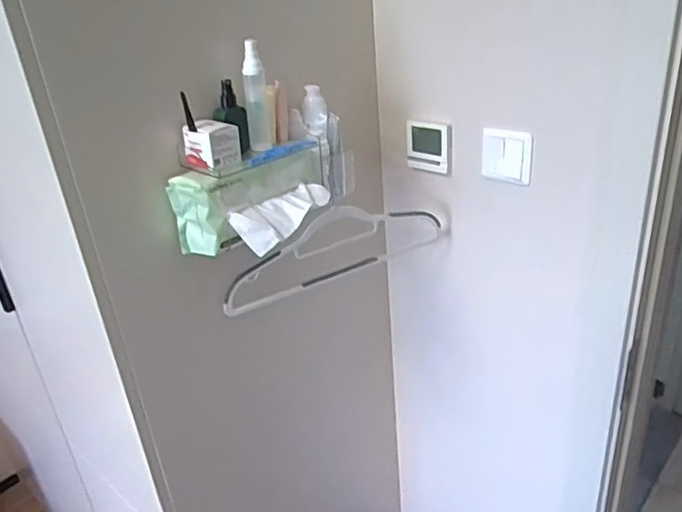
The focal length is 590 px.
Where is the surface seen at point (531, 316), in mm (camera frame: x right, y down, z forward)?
(344, 109, 1064)

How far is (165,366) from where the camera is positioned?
99.8 cm

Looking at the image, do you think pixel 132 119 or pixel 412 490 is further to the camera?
pixel 412 490

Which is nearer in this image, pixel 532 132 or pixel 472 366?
pixel 532 132

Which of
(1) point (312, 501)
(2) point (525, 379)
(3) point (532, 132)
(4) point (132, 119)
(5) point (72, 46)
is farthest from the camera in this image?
(1) point (312, 501)

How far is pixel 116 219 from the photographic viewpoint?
0.774 metres

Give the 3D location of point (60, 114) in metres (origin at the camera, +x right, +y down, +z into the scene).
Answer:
(-0.318, -0.161, 0.669)

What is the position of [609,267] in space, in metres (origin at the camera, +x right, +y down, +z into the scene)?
(0.411, 0.018, 0.903)

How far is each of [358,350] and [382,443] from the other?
1.021 feet

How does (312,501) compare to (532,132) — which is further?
(312,501)

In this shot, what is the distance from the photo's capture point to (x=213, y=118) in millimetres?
801

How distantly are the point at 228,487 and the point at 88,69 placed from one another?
89.3 centimetres

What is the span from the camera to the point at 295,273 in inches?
37.38

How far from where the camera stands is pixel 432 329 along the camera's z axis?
4.127 ft

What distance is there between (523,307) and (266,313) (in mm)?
474

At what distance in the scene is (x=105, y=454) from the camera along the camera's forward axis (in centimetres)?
153.1

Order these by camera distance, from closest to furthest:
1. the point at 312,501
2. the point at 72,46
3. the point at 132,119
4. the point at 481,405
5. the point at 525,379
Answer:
the point at 72,46 → the point at 132,119 → the point at 525,379 → the point at 481,405 → the point at 312,501

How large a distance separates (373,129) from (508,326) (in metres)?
0.450

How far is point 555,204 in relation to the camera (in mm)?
929

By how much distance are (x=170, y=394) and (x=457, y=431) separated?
0.663 metres

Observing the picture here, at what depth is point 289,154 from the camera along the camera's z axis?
84.3 cm

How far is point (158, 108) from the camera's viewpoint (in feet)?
2.523

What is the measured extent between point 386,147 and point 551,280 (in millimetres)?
385
